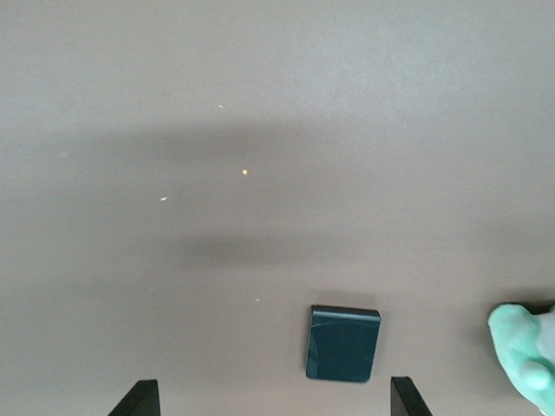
the phone at pixel (342,345) side relative to gripper (left/right)	right
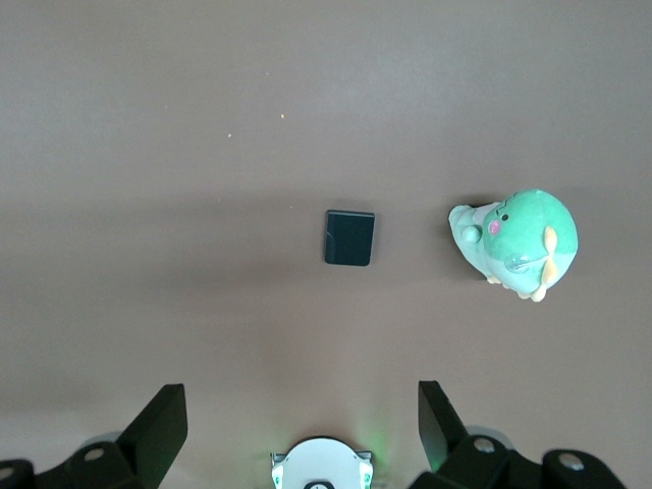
the phone side relative to gripper (left/right)	right
